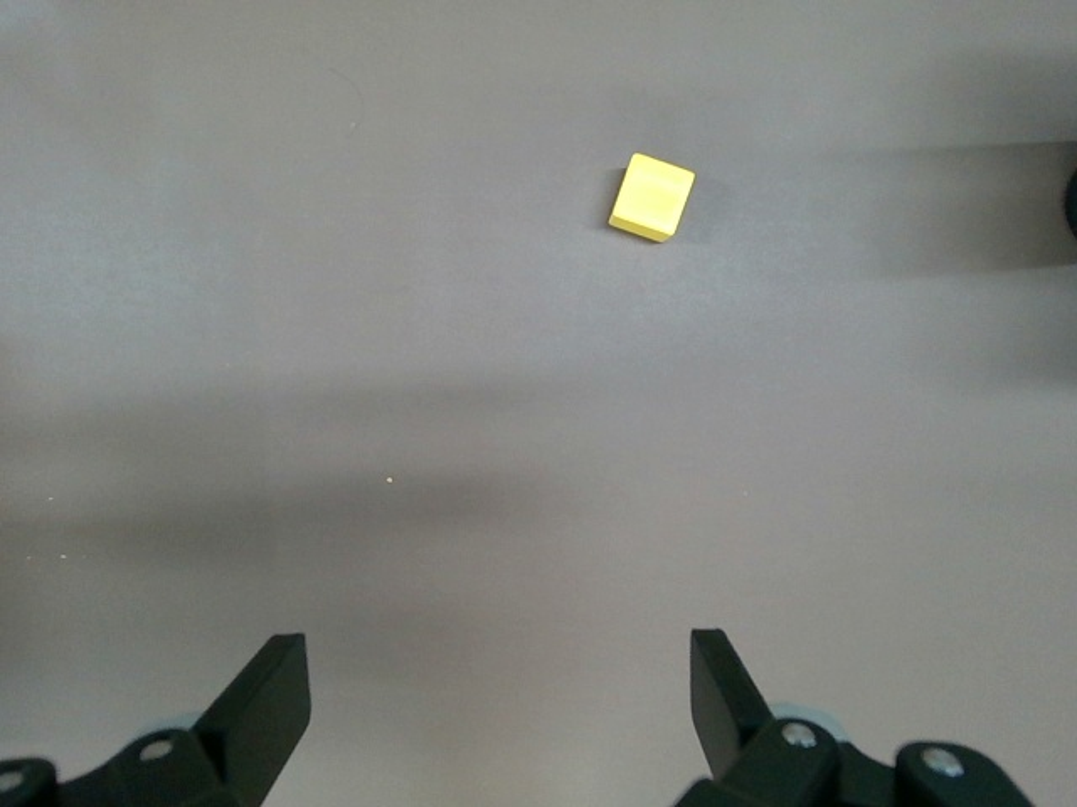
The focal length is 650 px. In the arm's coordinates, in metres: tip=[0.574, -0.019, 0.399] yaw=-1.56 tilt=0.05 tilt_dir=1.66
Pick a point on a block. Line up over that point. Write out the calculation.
Block: at (652, 199)
Going straight down, the gripper lands at: (550, 418)
Error right in the picture ≈ 0.080 m
Error up in the picture ≈ 0.175 m
Picture right, in the arm's axes = (cos(yaw), sin(yaw)) = (cos(-1.56), sin(-1.56)) = (0.011, -1.000)
Picture up, in the arm's axes = (-sin(yaw), cos(yaw)) = (1.000, 0.011)
Move = error right × picture right + error up × picture up = 0.080 × (0.011, -1.000) + 0.175 × (1.000, 0.011) = (0.176, -0.078) m
Target = tip + move = (0.574, -0.019) + (0.176, -0.078) = (0.750, -0.097) m
Distance to move = √(0.176² + (-0.078)²) = 0.193 m
Lined up before the move (within 0.02 m)? 0.193 ≥ 0.02, so no
